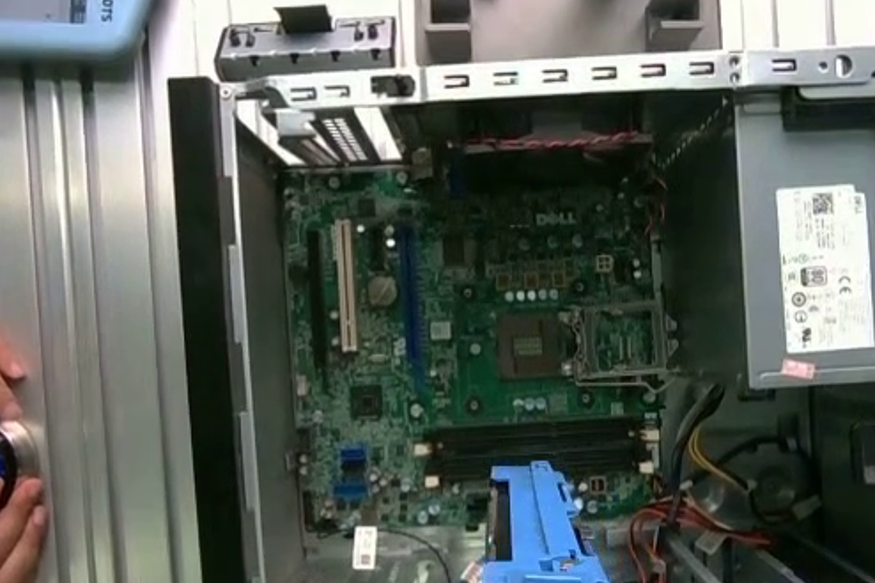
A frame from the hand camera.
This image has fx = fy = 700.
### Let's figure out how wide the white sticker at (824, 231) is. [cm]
I'd estimate 4 centimeters.

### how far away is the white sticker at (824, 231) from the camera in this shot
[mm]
About 329 millimeters.

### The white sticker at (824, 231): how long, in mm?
76 millimeters or so.

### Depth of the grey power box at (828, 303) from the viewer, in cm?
33 centimeters from the camera.

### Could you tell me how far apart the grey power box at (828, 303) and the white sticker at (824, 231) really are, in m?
I'd say 0.03 meters.

